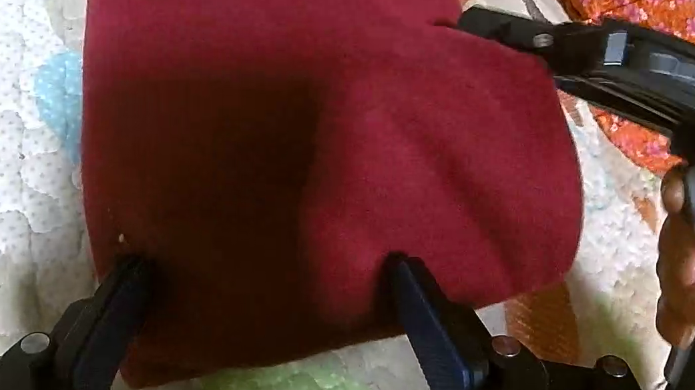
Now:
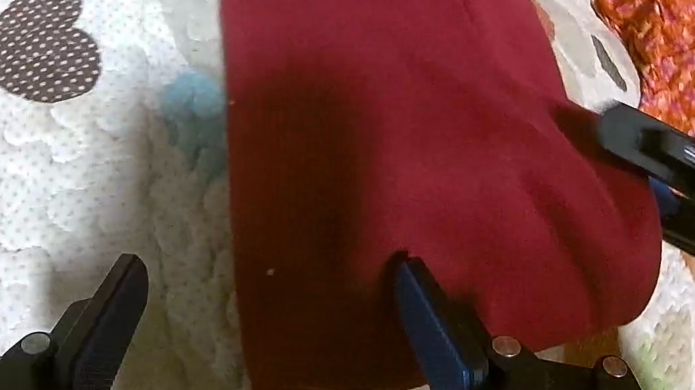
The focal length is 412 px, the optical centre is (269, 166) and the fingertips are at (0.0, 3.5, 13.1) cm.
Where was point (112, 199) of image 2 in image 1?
out of view
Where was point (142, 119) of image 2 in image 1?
[15, 101]
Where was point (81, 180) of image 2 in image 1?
out of view
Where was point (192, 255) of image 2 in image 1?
[60, 231]
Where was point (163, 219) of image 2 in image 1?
[33, 198]
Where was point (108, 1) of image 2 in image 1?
out of view
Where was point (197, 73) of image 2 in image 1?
[71, 51]
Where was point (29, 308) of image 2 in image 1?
out of view
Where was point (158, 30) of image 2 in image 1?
[36, 14]
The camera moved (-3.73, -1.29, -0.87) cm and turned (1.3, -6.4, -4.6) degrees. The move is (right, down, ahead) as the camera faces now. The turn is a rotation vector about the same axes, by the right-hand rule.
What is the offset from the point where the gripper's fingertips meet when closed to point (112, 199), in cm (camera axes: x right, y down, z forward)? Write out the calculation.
Match in image 1: out of view, so can't triangulate
Depth ≈ 16.5 cm
Right of the camera ≈ -6.6 cm
Down from the camera ≈ 1.4 cm
Offset = (right, down, depth) − fingertips = (-6.6, 1.4, 16.5) − (0.0, 3.5, 13.1) = (-6.6, -2.1, 3.4) cm
Between the fingers? no
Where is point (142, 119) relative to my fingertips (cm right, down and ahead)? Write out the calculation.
Match in image 1: (15, 101)
Lens distortion: too large to triangulate
Depth ≈ 18.4 cm
Right of the camera ≈ -5.9 cm
Down from the camera ≈ -2.2 cm
Offset = (right, down, depth) − fingertips = (-5.9, -2.2, 18.4) − (0.0, 3.5, 13.1) = (-5.9, -5.7, 5.3) cm
Between the fingers? no
